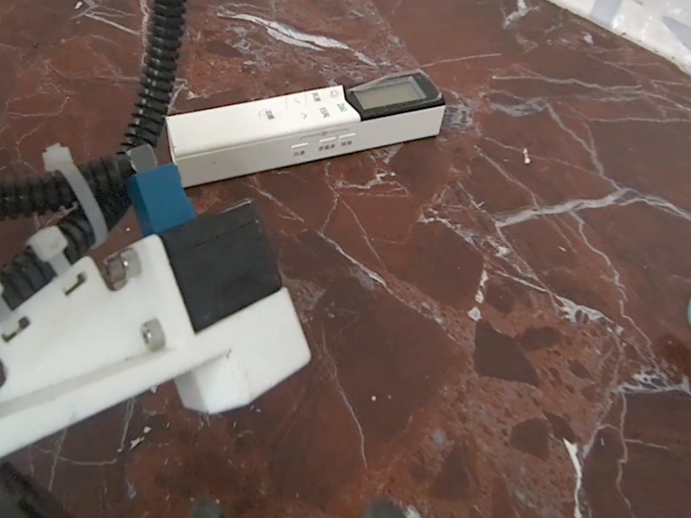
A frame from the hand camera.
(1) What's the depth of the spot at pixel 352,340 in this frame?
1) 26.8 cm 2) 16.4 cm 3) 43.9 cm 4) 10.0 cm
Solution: 1) 26.8 cm
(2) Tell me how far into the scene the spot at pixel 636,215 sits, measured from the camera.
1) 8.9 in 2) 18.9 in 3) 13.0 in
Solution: 3) 13.0 in
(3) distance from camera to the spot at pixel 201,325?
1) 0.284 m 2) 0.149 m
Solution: 2) 0.149 m
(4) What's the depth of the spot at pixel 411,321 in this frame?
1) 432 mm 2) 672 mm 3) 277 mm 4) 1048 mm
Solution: 3) 277 mm
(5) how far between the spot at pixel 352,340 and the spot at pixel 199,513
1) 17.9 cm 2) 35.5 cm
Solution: 1) 17.9 cm
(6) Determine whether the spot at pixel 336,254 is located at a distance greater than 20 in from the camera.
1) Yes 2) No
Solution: 2) No
